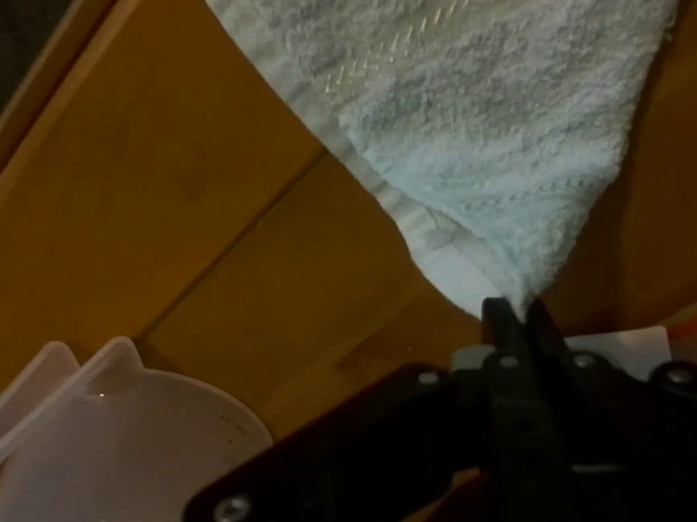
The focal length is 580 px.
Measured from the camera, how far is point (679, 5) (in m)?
0.20

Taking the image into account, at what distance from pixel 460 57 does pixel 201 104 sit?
101 mm

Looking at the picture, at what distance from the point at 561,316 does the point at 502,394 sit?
0.616 feet

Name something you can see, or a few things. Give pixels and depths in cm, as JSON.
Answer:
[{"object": "pale tapering terry-cloth towel", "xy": [496, 119], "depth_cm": 20.2}]

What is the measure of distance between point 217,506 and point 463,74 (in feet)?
0.53

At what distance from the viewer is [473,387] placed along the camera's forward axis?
0.12 metres

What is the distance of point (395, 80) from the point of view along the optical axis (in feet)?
0.67

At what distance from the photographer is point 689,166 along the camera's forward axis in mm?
231

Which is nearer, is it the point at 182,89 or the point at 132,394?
the point at 182,89

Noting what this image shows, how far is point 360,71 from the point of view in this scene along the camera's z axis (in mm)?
204

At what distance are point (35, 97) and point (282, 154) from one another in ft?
0.31

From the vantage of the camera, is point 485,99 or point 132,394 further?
point 132,394

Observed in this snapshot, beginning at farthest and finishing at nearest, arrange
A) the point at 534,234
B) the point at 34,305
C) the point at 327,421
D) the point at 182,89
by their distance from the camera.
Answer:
the point at 34,305 > the point at 182,89 > the point at 534,234 > the point at 327,421

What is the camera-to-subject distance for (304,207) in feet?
0.83

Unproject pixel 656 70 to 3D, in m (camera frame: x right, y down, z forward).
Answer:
(0.117, -0.072, 0.210)

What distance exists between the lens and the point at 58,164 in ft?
0.82

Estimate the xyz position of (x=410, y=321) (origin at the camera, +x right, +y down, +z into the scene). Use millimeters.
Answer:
(31, 30, 288)

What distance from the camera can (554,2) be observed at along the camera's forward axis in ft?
0.61
